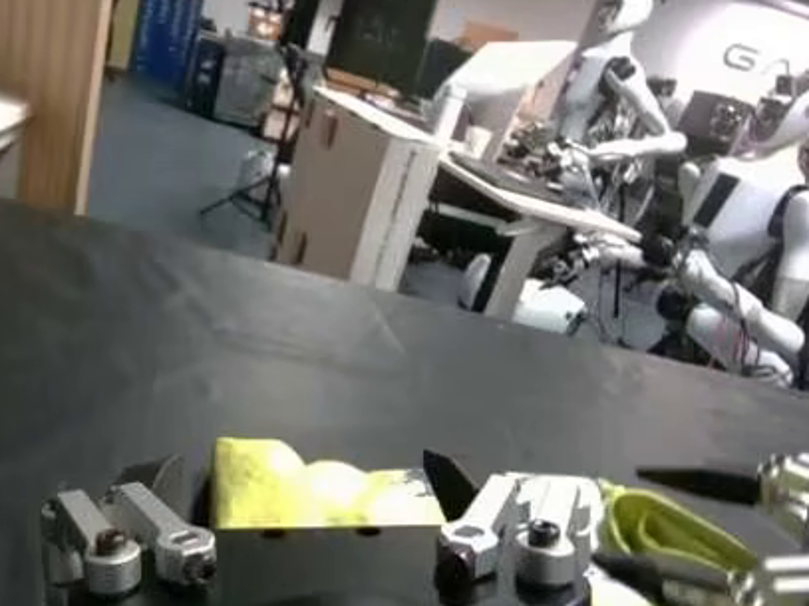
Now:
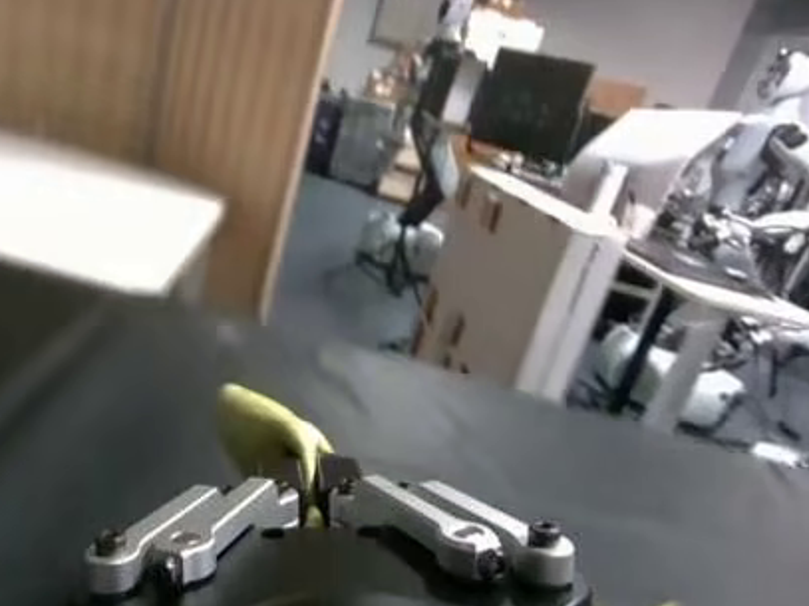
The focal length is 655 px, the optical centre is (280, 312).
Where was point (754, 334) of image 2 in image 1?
[585, 252]
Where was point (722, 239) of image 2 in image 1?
[565, 167]
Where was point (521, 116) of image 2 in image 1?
[374, 40]
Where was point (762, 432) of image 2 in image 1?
[601, 343]
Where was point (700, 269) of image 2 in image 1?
[525, 184]
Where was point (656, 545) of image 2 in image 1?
[355, 380]
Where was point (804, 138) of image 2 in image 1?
[632, 69]
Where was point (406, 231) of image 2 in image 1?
[279, 167]
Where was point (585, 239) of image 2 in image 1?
[402, 144]
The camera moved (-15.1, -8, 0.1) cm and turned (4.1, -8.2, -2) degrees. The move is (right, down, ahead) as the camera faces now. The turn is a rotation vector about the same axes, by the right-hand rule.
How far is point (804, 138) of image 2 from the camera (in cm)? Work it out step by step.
In image 1: (632, 69)
Lens distortion: small
Without the rotation = (632, 69) rotated by (-4.1, 8.2, 2) degrees = (761, 116)
Disparity in x = 761 - 804 = -43 px
Pixels from centre = 761 - 280 = 481 px
Depth = (focal length * move right - pixels from centre * move ahead) / disparity = (655 * (-15.1) - 481 * 0.1) / (-43) = (-9890.5 - 48.1) / (-43) = -9938.6 / (-43) = 231.1 cm
